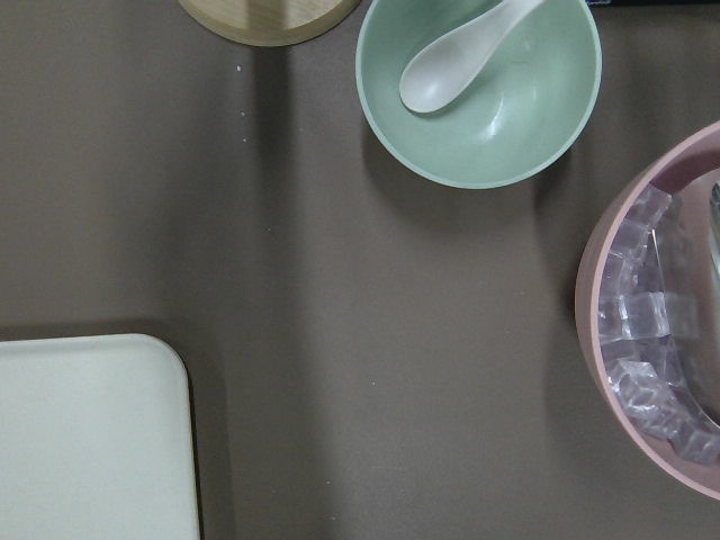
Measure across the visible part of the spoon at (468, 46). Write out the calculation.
Physical span ≈ 2.8 cm
Edges: (452, 31), (485, 63)
Span in the image = sqrt((485 - 452)^2 + (63 - 31)^2) = 46 px
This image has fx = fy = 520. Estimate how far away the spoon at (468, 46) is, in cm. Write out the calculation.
Depth = focal length * physical span / span in the image = 520 * 2.8 / 46 = 31.7 cm
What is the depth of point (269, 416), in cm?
35.2
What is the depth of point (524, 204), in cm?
34.3
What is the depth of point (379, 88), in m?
0.311
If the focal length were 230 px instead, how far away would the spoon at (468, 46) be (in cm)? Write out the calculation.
Depth = focal length * physical span / span in the image = 230 * 2.8 / 46 = 14.0 cm
